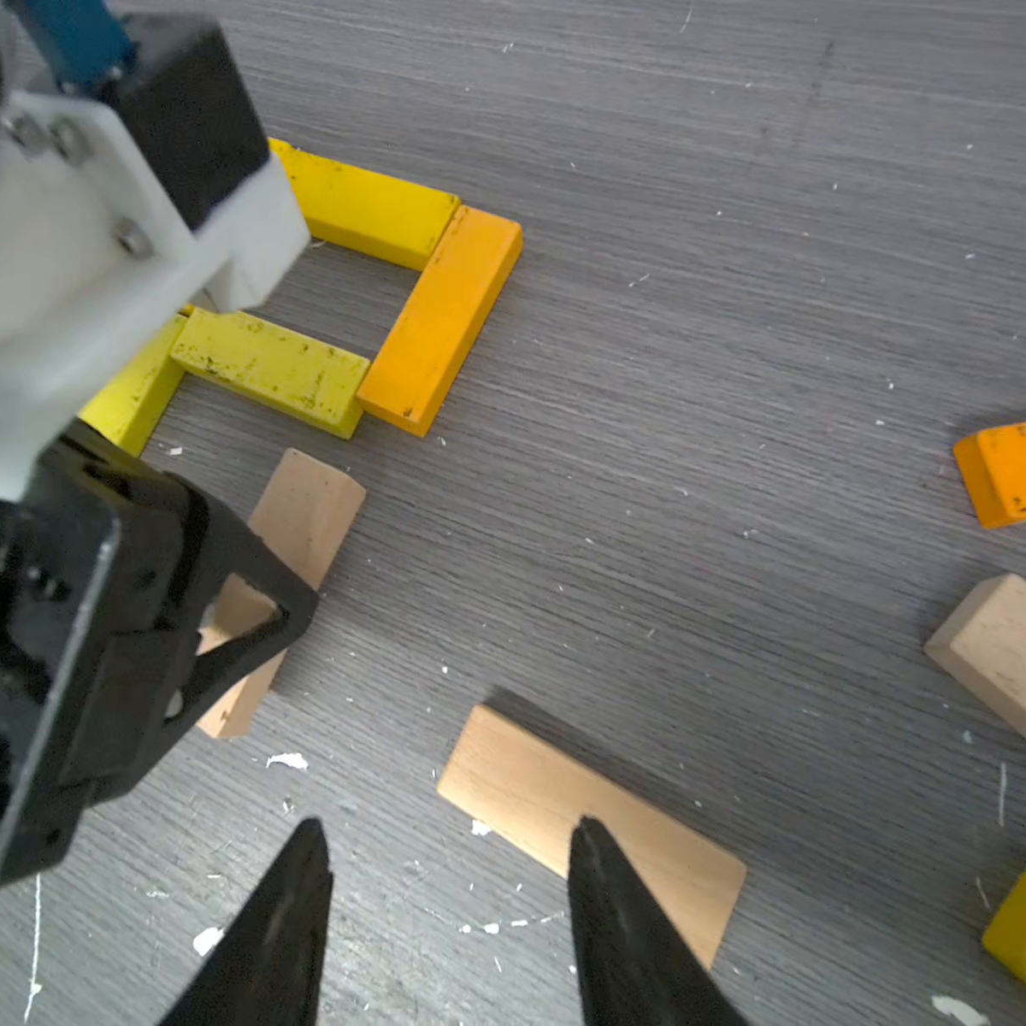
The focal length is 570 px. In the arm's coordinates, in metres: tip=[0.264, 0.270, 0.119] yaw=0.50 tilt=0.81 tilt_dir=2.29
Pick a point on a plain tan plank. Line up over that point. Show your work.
Plain tan plank: at (515, 781)
Where the gripper would land: (529, 788)
Error right in the image ~ -0.004 m
Error up in the image ~ 0.002 m
Image right, in the arm's axes = (cos(yaw), sin(yaw)) = (cos(0.50), sin(0.50)) = (0.878, 0.479)
Image up, in the arm's axes = (-sin(yaw), cos(yaw)) = (-0.479, 0.878)
Move = error right * image right + error up * image up = -0.004 * (0.878, 0.479) + 0.002 * (-0.479, 0.878) = (-0.004, 0.000) m
New position = tip + move = (0.264, 0.270) + (-0.004, 0.000) = (0.260, 0.270) m
Distance to move = sqrt((-0.004)**2 + 0.000**2) = 0.004 m
Lined up already (within 0.02 m)? 0.004 < 0.02, so yes
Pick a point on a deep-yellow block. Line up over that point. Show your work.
Deep-yellow block: at (258, 357)
Where the gripper would land: (529, 788)
Error right in the image ~ -0.110 m
Error up in the image ~ 0.155 m
Image right, in the arm's axes = (cos(yaw), sin(yaw)) = (cos(0.50), sin(0.50)) = (0.878, 0.479)
Image up, in the arm's axes = (-sin(yaw), cos(yaw)) = (-0.479, 0.878)
Move = error right * image right + error up * image up = -0.110 * (0.878, 0.479) + 0.155 * (-0.479, 0.878) = (-0.171, 0.083) m
New position = tip + move = (0.264, 0.270) + (-0.171, 0.083) = (0.093, 0.353) m
Distance to move = sqrt((-0.171)**2 + 0.083**2) = 0.190 m
Lined up already (within 0.02 m)? 0.190 >= 0.02, so no
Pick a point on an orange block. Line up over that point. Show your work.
Orange block: at (406, 382)
Where the gripper would land: (529, 788)
Error right in the image ~ -0.045 m
Error up in the image ~ 0.137 m
Image right, in the arm's axes = (cos(yaw), sin(yaw)) = (cos(0.50), sin(0.50)) = (0.878, 0.479)
Image up, in the arm's axes = (-sin(yaw), cos(yaw)) = (-0.479, 0.878)
Move = error right * image right + error up * image up = -0.045 * (0.878, 0.479) + 0.137 * (-0.479, 0.878) = (-0.105, 0.099) m
New position = tip + move = (0.264, 0.270) + (-0.105, 0.099) = (0.159, 0.369) m
Distance to move = sqrt((-0.105)**2 + 0.099**2) = 0.144 m
Lined up already (within 0.02 m)? 0.144 >= 0.02, so no
